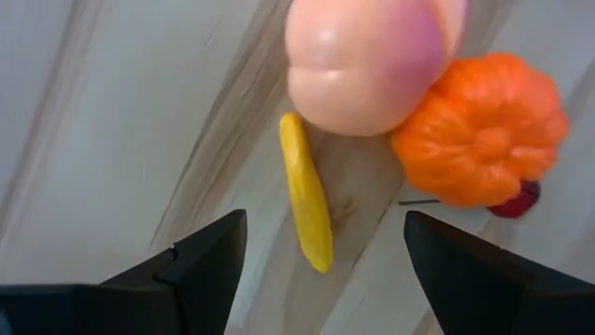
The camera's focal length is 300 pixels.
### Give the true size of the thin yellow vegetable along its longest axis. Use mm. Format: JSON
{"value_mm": 67}

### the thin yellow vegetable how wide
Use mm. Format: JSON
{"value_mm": 13}

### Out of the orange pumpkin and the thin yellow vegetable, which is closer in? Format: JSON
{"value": "orange pumpkin"}

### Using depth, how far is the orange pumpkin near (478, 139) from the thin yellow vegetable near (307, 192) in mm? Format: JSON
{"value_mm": 59}

